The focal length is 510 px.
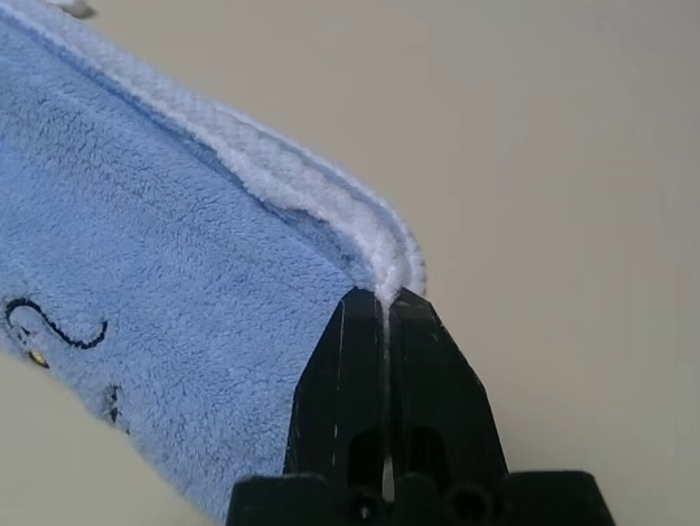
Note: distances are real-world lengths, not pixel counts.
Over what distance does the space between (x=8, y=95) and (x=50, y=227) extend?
0.174 ft

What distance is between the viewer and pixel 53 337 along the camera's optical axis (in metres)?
0.135

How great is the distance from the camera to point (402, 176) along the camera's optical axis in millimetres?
212

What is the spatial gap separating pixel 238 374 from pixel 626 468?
125 millimetres

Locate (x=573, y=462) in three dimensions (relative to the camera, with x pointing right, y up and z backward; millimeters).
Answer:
(69, -62, -161)

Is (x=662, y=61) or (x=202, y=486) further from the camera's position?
(x=662, y=61)

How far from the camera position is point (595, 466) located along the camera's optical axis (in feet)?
0.532

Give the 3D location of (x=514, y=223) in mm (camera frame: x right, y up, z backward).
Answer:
(67, 16, -211)

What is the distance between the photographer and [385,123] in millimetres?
228

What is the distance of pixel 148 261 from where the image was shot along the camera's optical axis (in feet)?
0.481

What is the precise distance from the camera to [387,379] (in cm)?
9.4

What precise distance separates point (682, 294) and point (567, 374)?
2.78 inches

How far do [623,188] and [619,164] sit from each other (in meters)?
0.015

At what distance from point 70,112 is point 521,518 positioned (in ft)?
0.555

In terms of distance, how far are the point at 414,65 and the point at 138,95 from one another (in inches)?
5.62

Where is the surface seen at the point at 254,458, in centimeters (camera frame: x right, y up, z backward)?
(-2.4, -4.9, -12.6)

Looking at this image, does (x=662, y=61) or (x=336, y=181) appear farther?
(x=662, y=61)

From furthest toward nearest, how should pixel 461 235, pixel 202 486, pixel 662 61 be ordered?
1. pixel 662 61
2. pixel 461 235
3. pixel 202 486

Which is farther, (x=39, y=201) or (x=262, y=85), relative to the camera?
(x=262, y=85)

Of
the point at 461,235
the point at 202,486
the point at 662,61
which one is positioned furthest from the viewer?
the point at 662,61

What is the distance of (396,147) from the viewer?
221 millimetres

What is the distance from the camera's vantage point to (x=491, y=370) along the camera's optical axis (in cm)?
17.3

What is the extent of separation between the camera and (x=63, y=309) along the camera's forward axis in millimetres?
138
